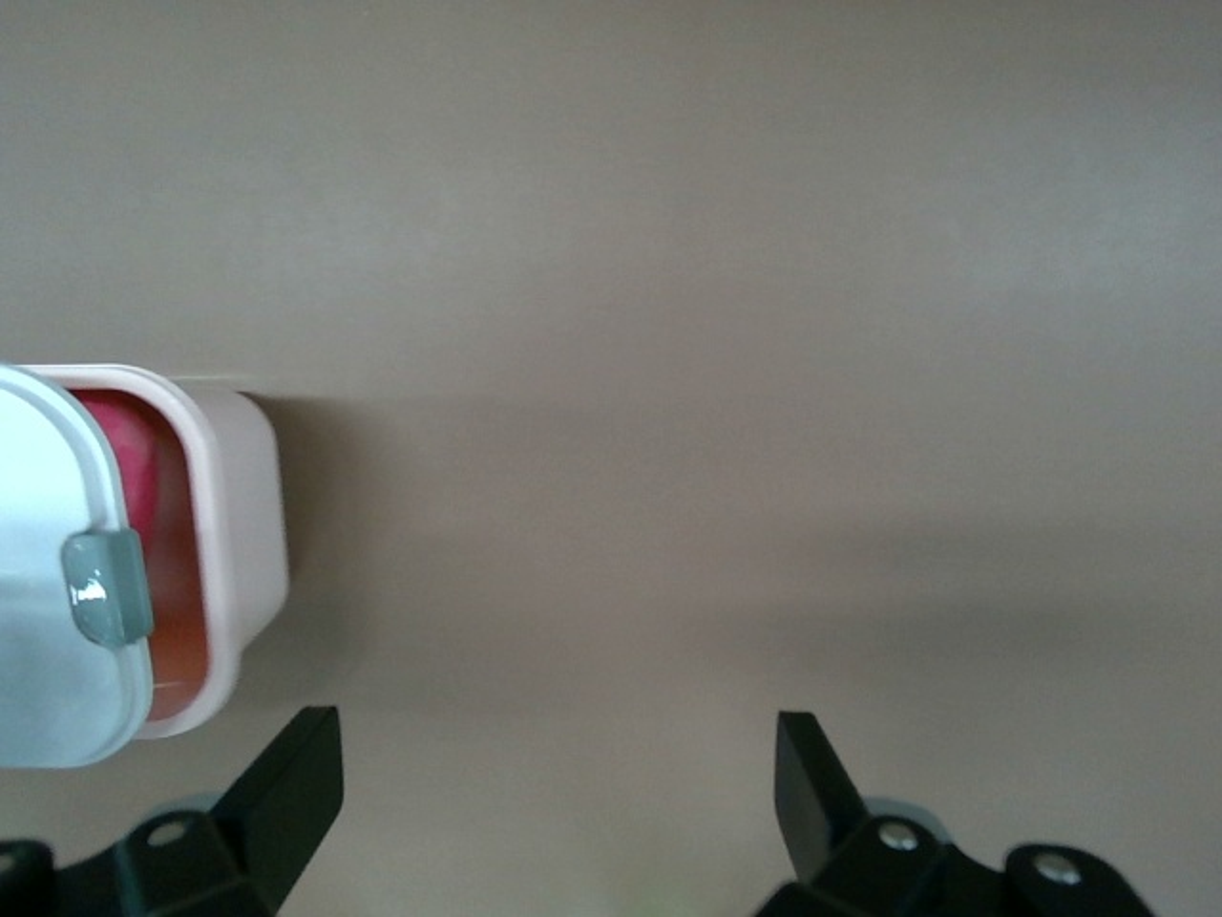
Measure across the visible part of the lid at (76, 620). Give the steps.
True size: about 21.0 cm
Edges: (76, 400), (76, 765)
Apparent size = 765 - 400 = 365 px
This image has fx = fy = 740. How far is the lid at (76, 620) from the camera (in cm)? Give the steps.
Depth = focal length * true size / apparent size = 740 * 21.0 / 365 = 42.6 cm
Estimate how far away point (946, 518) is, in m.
0.577
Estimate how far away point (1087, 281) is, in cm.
54.5
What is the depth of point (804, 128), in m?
0.532
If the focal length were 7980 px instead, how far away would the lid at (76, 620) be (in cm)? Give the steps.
Depth = focal length * true size / apparent size = 7980 * 21.0 / 365 = 459.1 cm
